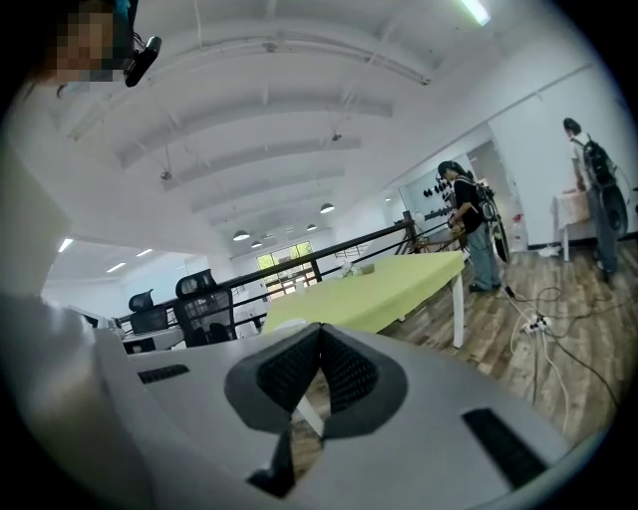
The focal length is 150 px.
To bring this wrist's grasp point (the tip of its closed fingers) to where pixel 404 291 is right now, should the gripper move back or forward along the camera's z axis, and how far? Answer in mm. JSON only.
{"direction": "forward", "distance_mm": 489}

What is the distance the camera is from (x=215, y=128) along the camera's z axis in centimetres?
195.7

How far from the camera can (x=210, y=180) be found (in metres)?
3.227

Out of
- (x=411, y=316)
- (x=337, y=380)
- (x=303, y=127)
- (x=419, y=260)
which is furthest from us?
(x=303, y=127)

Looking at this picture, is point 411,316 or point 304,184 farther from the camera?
point 304,184

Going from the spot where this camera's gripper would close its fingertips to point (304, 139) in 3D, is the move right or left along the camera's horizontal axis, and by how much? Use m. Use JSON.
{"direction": "left", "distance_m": 0.384}

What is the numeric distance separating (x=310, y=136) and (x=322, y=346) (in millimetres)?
4198

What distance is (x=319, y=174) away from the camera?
15.732ft

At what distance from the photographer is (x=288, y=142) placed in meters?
3.158

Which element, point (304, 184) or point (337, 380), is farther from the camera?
point (304, 184)

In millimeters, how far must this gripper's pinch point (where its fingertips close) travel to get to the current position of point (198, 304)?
1206

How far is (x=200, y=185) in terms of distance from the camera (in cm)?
320.8

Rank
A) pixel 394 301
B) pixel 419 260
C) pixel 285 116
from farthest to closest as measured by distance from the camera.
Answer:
1. pixel 285 116
2. pixel 419 260
3. pixel 394 301

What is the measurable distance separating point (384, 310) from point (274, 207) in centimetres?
586.5

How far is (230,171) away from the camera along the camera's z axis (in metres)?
3.273

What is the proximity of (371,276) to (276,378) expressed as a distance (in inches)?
38.40

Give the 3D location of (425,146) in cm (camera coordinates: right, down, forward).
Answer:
(209.7, -212.9, 228.3)

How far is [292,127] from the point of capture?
2684 mm

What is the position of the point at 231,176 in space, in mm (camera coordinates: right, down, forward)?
(-2387, -2056, 3467)

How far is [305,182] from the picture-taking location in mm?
4949

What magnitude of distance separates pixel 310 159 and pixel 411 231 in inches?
140.16

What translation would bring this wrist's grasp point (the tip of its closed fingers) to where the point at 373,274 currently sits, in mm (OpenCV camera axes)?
(369, 94, 888)

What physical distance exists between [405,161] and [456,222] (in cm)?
239.6

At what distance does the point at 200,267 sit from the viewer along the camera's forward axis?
15.764 ft

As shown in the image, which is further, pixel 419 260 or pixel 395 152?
pixel 395 152

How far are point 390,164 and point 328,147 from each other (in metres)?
1.694

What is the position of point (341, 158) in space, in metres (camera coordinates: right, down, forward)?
(0.661, -2.968, 4.273)
